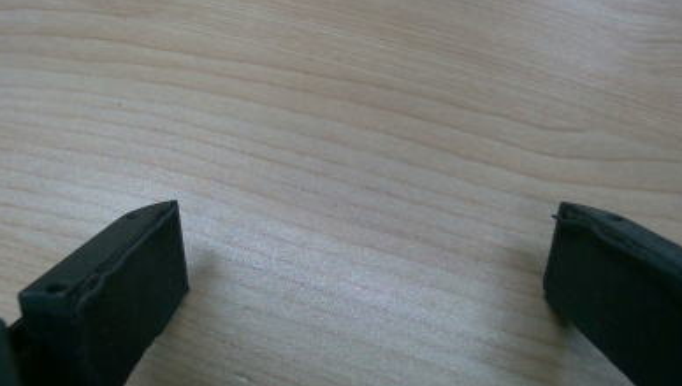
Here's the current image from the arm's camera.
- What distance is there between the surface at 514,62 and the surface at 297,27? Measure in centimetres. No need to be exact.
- 8 cm
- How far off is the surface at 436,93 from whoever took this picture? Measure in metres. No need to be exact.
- 0.13 m
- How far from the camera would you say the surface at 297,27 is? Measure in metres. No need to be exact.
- 0.14 m
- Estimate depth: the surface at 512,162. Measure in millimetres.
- 116 mm
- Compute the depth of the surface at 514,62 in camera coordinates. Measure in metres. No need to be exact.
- 0.13 m
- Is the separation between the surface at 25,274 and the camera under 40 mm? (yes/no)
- no
